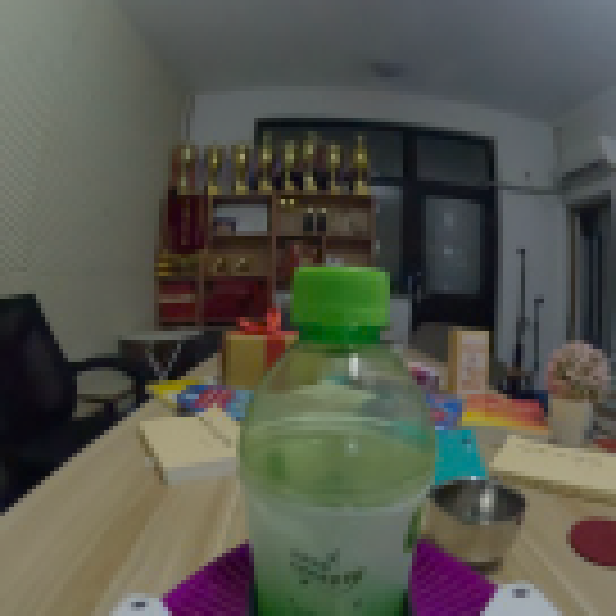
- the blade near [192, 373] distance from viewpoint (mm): Blade not visible.
